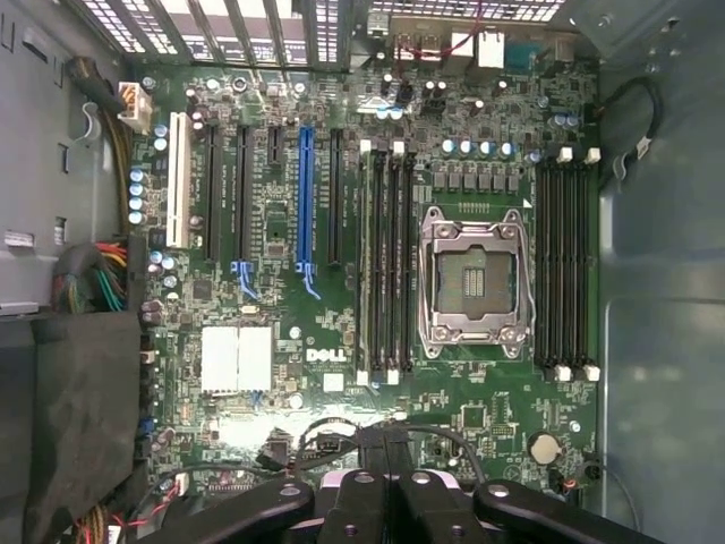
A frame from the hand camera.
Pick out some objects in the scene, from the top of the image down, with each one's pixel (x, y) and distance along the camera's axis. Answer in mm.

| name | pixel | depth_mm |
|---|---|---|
| white power connector | [138, 104] | 276 |
| black RAM slot | [275, 133] | 297 |
| black RAM slot | [245, 135] | 295 |
| black PCIe slot | [214, 143] | 294 |
| white PCI slot | [179, 171] | 285 |
| black PCIe slot | [407, 185] | 307 |
| black PCIe slot | [335, 212] | 304 |
| green computer motherboard | [357, 248] | 305 |
| blue PCIe slot | [305, 266] | 289 |
| silver CPU socket | [474, 286] | 308 |
| black PCIe slot | [375, 324] | 303 |

